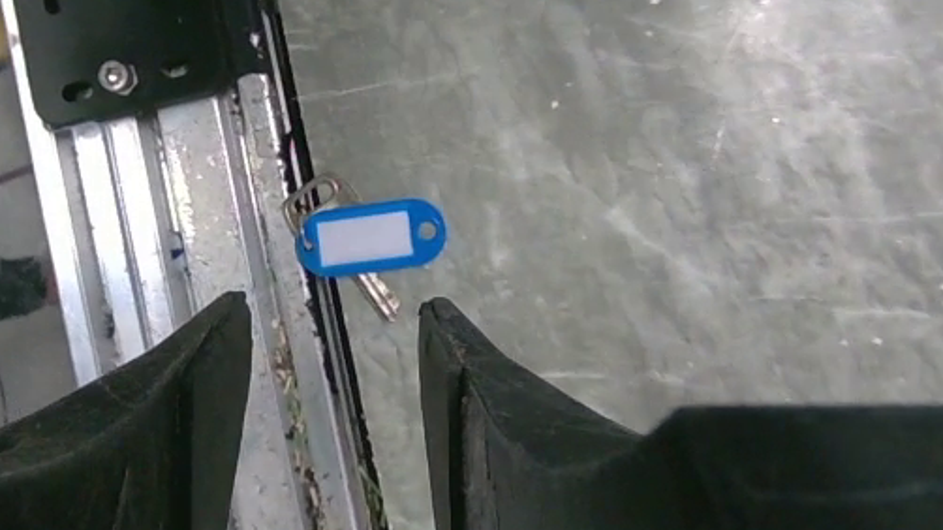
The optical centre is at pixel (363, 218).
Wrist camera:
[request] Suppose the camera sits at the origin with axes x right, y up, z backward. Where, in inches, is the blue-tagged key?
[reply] (-0.1, -0.3, -9.6)
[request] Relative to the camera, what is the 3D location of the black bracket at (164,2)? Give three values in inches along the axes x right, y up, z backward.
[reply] (-2.6, 2.8, -9.5)
